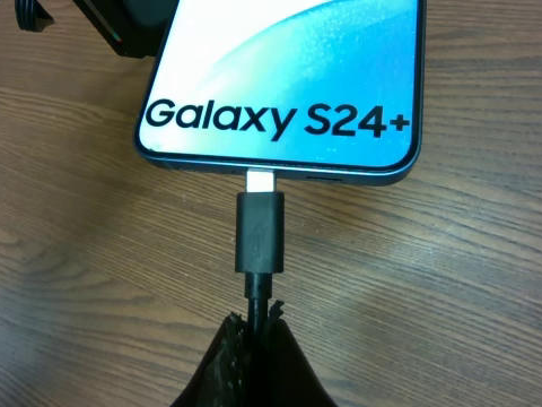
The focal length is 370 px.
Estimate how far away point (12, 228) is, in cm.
40.1
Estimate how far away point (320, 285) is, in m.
0.28
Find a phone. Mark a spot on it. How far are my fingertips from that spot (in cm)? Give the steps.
Where the fingertips would meet: pixel (263, 336), depth ≈ 9.5 cm
Phone: pixel (286, 86), depth ≈ 9.7 cm
Ahead = object depth - fingertip depth = 9.7 - 9.5 = 0.2 cm
Right of the fingertips ≈ 0.6 cm
Down from the fingertips ≈ -6.5 cm
Total distance = sqrt(ahead^2 + right^2 + down^2) = sqrt(0.2^2 + 0.6^2 + (-6.5)^2) = 6.5 cm
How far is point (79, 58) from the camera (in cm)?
42.7
